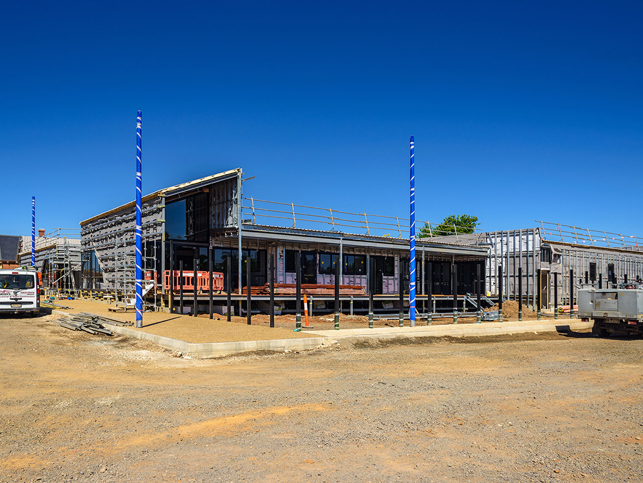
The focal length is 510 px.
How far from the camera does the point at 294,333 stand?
15607mm

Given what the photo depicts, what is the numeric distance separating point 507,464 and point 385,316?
47.2 ft

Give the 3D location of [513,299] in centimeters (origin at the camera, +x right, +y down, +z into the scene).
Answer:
(1221, 369, 3299)

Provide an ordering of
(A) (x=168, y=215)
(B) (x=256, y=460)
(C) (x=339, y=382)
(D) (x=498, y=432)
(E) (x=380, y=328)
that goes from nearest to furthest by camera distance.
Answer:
(B) (x=256, y=460), (D) (x=498, y=432), (C) (x=339, y=382), (E) (x=380, y=328), (A) (x=168, y=215)

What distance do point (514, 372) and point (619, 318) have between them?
9808 mm

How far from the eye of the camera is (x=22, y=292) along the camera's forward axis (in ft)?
71.7

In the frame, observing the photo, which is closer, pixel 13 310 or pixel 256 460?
pixel 256 460

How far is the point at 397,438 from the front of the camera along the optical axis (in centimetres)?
635

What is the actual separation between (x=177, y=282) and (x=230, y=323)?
7211 millimetres

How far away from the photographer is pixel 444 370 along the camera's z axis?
11300 millimetres

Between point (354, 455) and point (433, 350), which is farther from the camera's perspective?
point (433, 350)

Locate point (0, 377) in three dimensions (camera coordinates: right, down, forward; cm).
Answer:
(-619, 261, 969)

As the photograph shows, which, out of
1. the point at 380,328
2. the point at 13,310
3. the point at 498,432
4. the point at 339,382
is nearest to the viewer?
the point at 498,432

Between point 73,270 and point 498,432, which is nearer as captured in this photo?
point 498,432

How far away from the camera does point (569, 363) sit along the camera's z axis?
41.9 ft

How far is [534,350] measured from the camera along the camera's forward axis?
1555 cm

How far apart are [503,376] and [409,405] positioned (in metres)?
3.58

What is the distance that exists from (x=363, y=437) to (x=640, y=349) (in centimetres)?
1356

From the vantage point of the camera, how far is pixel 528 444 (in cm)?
628

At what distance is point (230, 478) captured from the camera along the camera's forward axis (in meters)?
4.97

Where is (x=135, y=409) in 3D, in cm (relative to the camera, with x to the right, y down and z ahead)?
(-272, 245, 739)

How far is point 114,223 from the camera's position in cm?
2800

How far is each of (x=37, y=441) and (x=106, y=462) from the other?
4.05 ft
